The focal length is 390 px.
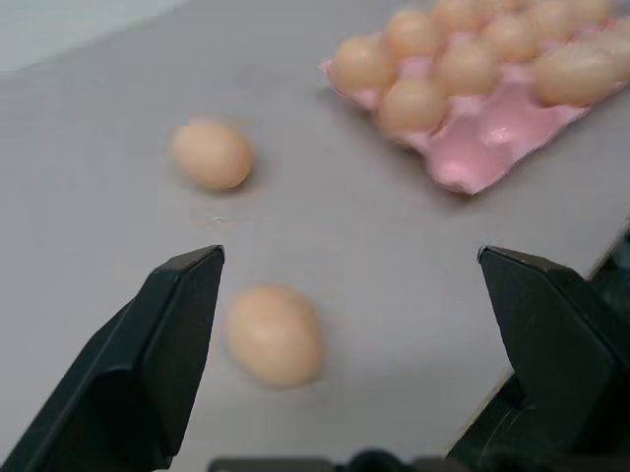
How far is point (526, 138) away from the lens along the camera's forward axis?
24.6cm

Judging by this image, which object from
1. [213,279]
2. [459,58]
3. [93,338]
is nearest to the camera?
[93,338]

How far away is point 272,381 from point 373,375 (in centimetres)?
4.7

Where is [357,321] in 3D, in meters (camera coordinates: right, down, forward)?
(0.020, 0.041, 0.190)

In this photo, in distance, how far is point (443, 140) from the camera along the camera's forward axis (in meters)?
0.236

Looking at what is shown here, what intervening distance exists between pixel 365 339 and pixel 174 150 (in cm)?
14.4

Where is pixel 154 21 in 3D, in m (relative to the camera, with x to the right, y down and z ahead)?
(-0.138, -0.186, 0.328)

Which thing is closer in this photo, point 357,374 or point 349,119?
point 357,374

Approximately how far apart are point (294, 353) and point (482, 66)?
0.203m

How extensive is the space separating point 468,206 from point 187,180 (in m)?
0.170

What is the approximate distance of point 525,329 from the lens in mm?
83

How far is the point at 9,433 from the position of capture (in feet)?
0.535

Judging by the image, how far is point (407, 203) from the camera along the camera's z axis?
232mm

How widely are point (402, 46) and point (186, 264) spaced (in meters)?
0.236

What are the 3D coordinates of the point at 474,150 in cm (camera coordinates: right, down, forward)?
(9.8, -5.4, 23.9)

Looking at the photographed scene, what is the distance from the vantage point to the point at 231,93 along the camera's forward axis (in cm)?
27.8

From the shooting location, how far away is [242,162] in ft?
0.708

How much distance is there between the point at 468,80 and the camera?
23.3 cm

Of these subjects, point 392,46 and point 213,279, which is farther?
point 392,46

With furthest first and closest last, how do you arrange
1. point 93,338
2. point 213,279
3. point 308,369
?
point 308,369
point 213,279
point 93,338

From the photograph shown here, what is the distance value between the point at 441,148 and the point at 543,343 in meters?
0.181

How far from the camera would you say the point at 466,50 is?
0.237 m

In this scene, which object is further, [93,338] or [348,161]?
[348,161]
